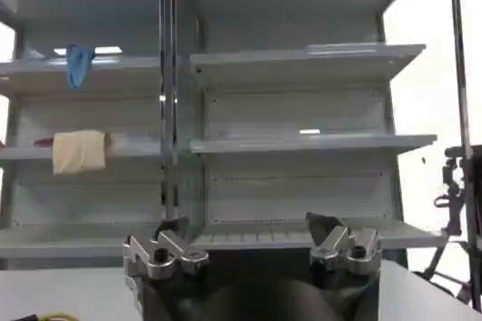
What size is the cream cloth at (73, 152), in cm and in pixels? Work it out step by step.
Actual size ≈ 19.4 cm
Edge pixels: (53, 152), (105, 152)
Size in pixels = 105 − 53 = 52 px
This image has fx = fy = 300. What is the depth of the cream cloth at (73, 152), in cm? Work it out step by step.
Distance from the camera = focal length × actual size / size in pixels = 300 × 19.4 / 52 = 111.9 cm
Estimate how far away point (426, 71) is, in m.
1.491
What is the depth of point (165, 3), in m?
1.005
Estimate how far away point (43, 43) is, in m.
1.585
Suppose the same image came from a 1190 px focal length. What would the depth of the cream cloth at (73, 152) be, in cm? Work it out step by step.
Distance from the camera = focal length × actual size / size in pixels = 1190 × 19.4 / 52 = 444.0 cm
